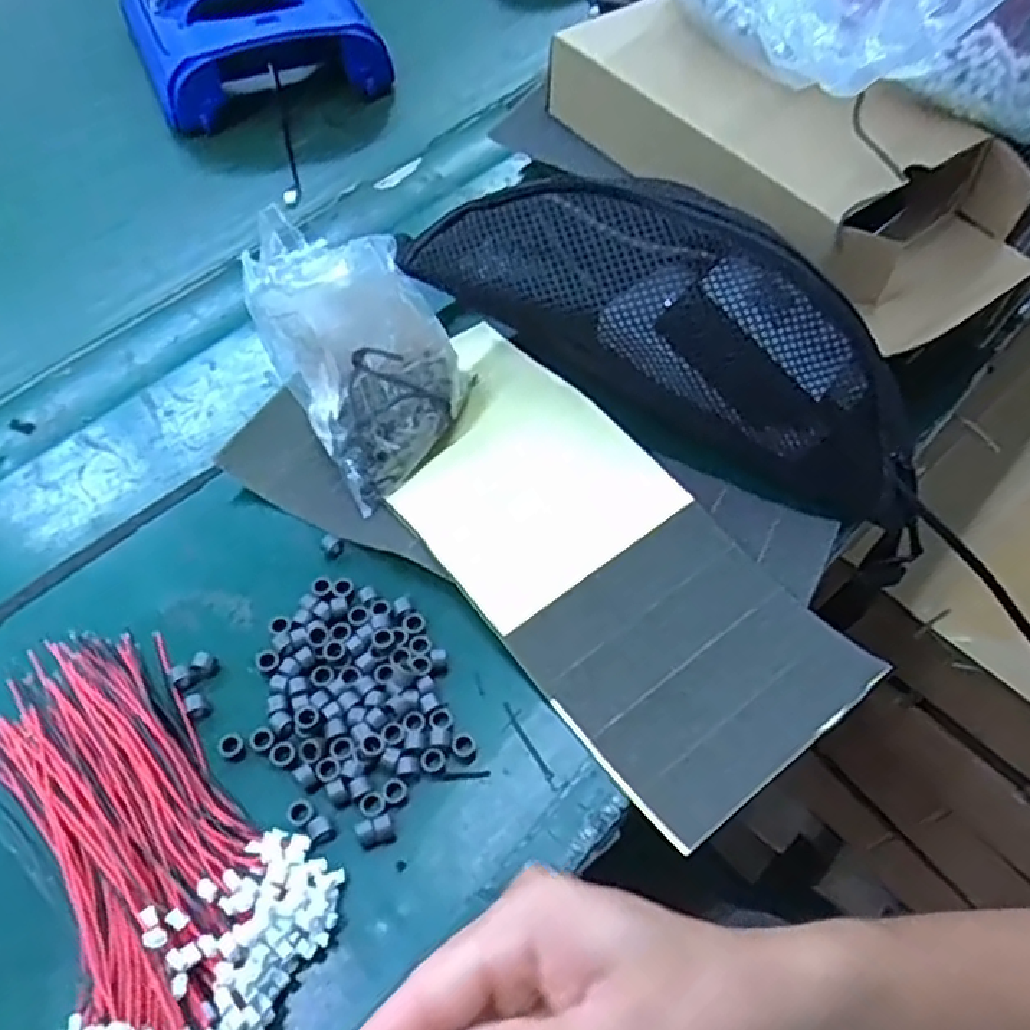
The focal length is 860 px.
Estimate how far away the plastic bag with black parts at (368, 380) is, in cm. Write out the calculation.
Edges: (273, 206), (420, 466)
Real size: about 15.0 cm
Size in the image = sqrt((420 - 273)^2 + (466 - 206)^2) = 299 px
Depth = focal length * real size / size in the image = 860 * 15.0 / 299 = 43.1 cm
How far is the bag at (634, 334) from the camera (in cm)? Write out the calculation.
Edges: (431, 225), (915, 519)
Real size: about 29.5 cm
Size in the image = sqrt((915 - 431)^2 + (519 - 225)^2) = 566 px
Depth = focal length * real size / size in the image = 860 * 29.5 / 566 = 44.8 cm
